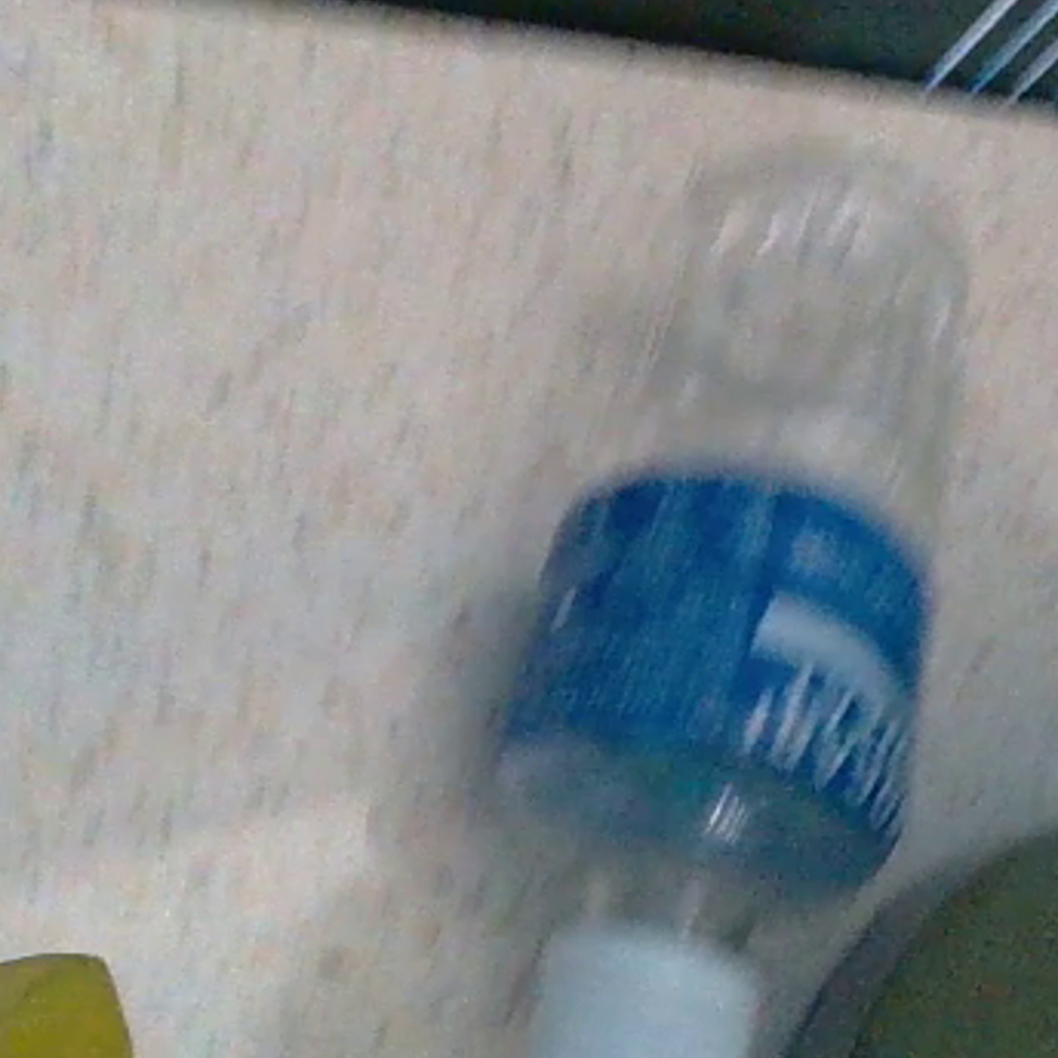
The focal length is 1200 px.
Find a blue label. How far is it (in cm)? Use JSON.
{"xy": [730, 616], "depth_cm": 16.3}
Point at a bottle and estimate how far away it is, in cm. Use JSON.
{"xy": [711, 699], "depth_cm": 15.7}
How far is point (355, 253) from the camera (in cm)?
22.6
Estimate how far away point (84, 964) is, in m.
0.089
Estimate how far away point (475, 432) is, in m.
0.226
